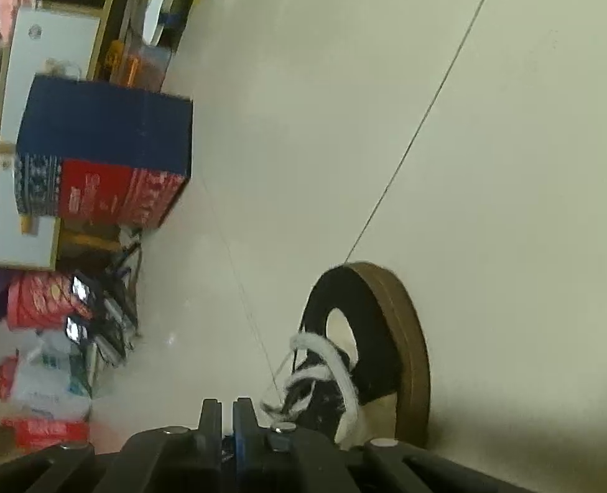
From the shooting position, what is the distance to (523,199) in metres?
0.230

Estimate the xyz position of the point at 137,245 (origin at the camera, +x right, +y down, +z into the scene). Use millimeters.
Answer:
(-385, -7, 1040)

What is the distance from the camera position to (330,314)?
0.287m

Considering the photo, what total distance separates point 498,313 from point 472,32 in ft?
0.580

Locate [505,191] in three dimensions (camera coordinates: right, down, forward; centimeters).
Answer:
(11.3, -3.2, 24.2)

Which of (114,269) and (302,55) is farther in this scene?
(114,269)

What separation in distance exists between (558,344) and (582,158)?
0.091m

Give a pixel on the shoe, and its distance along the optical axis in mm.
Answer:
[361, 354], 255 mm

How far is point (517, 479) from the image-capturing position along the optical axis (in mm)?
199

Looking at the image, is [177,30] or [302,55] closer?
[302,55]

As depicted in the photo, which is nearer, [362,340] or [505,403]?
[505,403]

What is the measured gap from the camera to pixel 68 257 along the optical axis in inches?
52.19

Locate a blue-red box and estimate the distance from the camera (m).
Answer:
(104, 155), 0.686 m

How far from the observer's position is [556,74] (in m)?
0.214

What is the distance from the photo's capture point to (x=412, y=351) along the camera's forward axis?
26.6cm

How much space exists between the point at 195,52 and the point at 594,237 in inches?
32.96

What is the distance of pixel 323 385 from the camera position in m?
0.249

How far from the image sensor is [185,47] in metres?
0.940

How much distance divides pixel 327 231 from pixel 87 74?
0.864 meters
